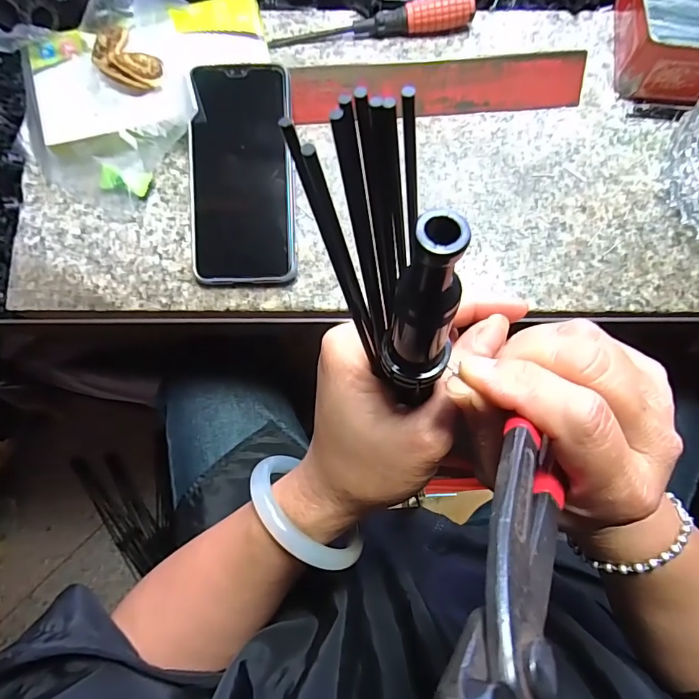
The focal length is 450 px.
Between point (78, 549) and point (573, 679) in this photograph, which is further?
point (78, 549)

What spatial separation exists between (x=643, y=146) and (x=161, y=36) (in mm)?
380

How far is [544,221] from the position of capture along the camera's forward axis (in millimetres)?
341

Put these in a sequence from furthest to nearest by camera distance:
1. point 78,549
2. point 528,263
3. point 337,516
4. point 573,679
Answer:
point 78,549 → point 528,263 → point 573,679 → point 337,516

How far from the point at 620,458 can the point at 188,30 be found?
42.0cm

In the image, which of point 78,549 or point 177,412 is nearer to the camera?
point 177,412

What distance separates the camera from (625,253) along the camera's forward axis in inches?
12.95

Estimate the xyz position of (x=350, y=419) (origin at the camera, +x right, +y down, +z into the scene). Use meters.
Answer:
(0.002, 0.028, 0.171)

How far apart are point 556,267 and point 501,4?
0.250m

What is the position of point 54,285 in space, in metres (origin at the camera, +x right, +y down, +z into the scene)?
(-0.218, -0.045, 0.364)

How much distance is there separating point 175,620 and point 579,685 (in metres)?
0.218

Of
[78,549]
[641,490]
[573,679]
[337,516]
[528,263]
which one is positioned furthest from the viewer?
[78,549]

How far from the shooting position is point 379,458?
0.561 feet

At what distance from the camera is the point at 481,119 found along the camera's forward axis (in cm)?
36.6

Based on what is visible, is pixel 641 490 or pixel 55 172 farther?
pixel 55 172

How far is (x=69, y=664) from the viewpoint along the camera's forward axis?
24.1 centimetres

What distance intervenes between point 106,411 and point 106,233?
0.890 meters

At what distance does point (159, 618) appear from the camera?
9.29 inches

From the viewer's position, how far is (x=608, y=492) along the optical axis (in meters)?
0.132

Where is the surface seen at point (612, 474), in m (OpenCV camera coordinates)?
(0.082, 0.039, 0.129)

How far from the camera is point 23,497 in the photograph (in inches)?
44.08

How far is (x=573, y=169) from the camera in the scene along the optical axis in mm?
349
